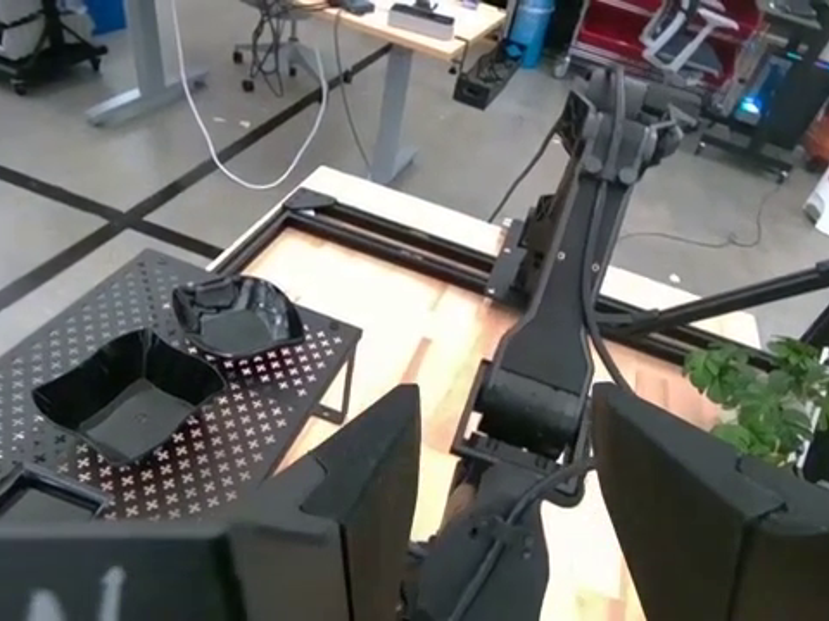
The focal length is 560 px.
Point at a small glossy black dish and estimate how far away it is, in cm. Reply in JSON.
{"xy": [121, 399], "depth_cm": 38.9}
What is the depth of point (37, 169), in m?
2.095
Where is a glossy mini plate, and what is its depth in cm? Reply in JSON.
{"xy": [237, 316], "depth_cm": 45.3}
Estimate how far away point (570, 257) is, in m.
0.363
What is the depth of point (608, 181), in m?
0.374
